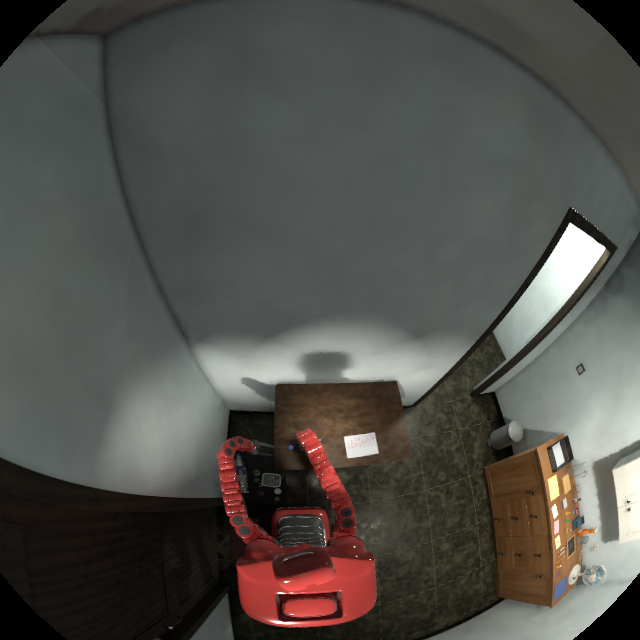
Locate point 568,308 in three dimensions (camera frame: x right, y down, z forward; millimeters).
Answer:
(1987, -92, 1243)

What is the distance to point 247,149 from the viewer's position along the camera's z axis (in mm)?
559

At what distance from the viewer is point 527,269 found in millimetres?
946

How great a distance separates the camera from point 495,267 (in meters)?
0.941

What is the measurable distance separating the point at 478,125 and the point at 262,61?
25.56 inches

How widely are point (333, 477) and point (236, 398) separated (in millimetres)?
1221

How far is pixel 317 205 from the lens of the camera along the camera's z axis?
28.46 inches

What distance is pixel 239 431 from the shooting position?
81.73 inches

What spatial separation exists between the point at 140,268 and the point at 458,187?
3.945 ft

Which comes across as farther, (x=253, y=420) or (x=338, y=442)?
(x=253, y=420)

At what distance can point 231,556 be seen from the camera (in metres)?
1.286

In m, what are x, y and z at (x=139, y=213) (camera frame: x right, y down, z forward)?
(-0.638, -0.377, 0.647)

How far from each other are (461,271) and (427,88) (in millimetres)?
768

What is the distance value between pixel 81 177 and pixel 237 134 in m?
0.469

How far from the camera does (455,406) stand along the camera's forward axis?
2.409m

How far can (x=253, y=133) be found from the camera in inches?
20.60

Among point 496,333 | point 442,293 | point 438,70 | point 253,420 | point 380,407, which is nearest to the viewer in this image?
point 438,70

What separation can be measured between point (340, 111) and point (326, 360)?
1.266 m

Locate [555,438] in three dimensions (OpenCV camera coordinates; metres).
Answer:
(2.141, 1.077, 1.303)

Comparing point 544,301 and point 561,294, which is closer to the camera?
point 561,294

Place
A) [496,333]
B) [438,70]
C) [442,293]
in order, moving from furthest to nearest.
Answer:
[496,333] > [442,293] > [438,70]

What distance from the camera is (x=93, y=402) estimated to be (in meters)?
0.480

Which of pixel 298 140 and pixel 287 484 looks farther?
pixel 287 484
